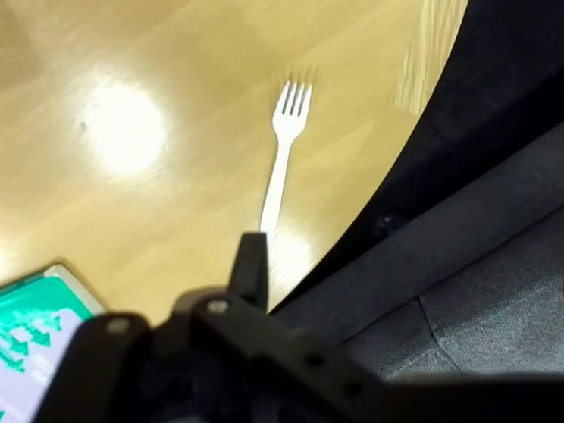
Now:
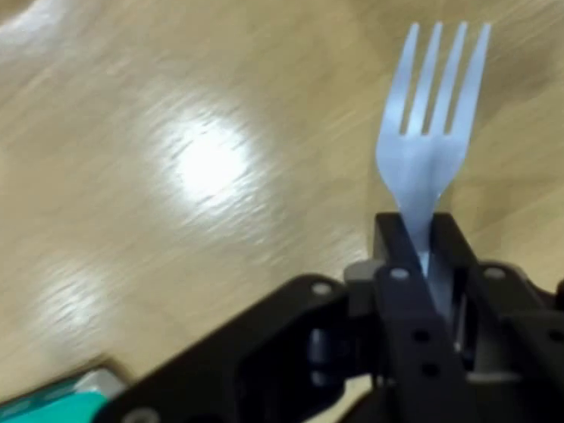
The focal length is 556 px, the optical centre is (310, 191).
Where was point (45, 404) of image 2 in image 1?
[24, 285]
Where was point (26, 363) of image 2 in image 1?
[12, 263]
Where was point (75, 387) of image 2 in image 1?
[43, 275]
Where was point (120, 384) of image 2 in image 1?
[71, 274]
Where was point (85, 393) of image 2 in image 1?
[49, 278]
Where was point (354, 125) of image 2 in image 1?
[191, 139]
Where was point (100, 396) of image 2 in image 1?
[58, 279]
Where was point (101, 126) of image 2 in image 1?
[63, 136]
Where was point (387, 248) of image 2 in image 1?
on the gripper
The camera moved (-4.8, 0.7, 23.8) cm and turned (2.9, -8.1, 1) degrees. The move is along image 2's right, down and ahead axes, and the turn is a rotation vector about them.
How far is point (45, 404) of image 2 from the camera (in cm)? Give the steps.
In image 1: (24, 285)
Lens distortion: small
With the camera's turn undone = (24, 285) rotated by (-2.9, 8.1, -1) degrees = (117, 312)
Shift in y = 312 - 404 = -92 px
Pixels from centre = 312 - 191 = 121 px
Depth = (focal length * move down - pixels from centre * move ahead) / shift = (556 * 0.7 - 121 * 23.8) / (-92) = (389.2 - 2879.8) / (-92) = -2490.6 / (-92) = 27.1 cm
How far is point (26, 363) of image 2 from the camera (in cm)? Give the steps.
In image 1: (12, 263)
Lens distortion: small
With the camera's turn undone = (12, 263) rotated by (-2.9, 8.1, -1) degrees = (106, 291)
Shift in x = 106 - 26 = 80 px
Pixels from centre = 106 - 310 = -204 px
Depth = (focal length * move right - pixels from centre * move ahead) / shift = (556 * (-4.8) - (-204) * 23.8) / 80 = (-2668.8 - (-4855.2)) / 80 = 2186.4 / 80 = 27.3 cm
